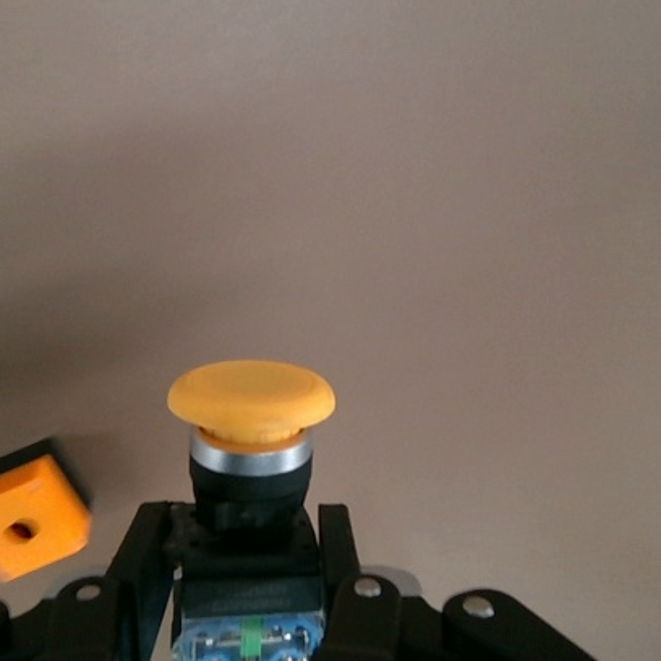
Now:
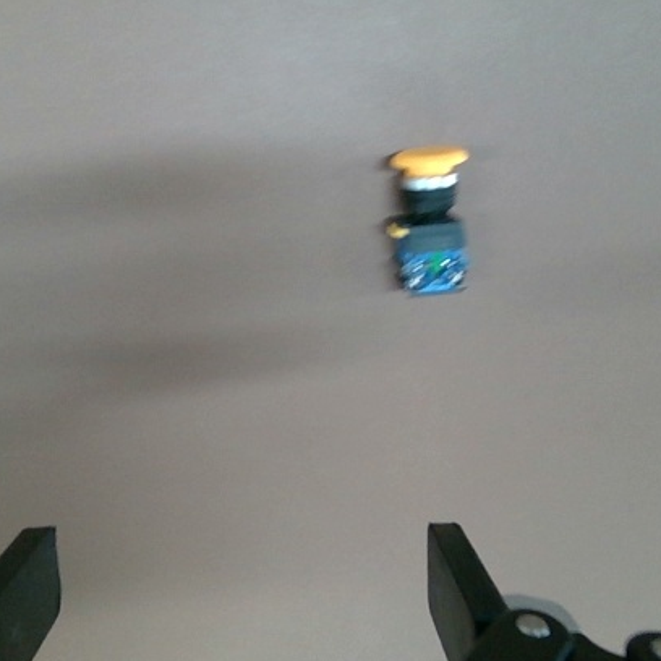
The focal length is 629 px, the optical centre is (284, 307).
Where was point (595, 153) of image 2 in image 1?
[536, 12]
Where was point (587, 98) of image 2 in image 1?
out of view
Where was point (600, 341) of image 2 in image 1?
[557, 158]
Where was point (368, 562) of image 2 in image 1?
[407, 359]
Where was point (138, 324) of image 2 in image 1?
[216, 194]
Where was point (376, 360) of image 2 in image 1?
[395, 197]
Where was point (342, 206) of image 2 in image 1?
[356, 80]
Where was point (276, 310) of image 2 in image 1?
[317, 168]
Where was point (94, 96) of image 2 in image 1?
[165, 19]
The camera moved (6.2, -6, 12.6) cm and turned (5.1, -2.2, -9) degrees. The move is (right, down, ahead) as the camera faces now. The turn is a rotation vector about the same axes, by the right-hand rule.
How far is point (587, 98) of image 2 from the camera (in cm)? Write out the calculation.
In image 1: out of view, so can't triangulate
Depth ≈ 34.2 cm
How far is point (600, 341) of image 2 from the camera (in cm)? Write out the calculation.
In image 1: (557, 158)
Lens distortion: small
Corrected for the turn = (557, 158) rotated by (-5.1, 2.2, 9) degrees = (598, 260)
Disparity in y = 260 - 341 = -81 px
Pixels from centre = 260 - 307 = -47 px
Depth = (focal length · move down - pixels from centre · move ahead) / disparity = (629 · (-6) - (-47) · 12.6) / (-81) = (-3774 - (-592.2)) / (-81) = -3181.8 / (-81) = 39.3 cm
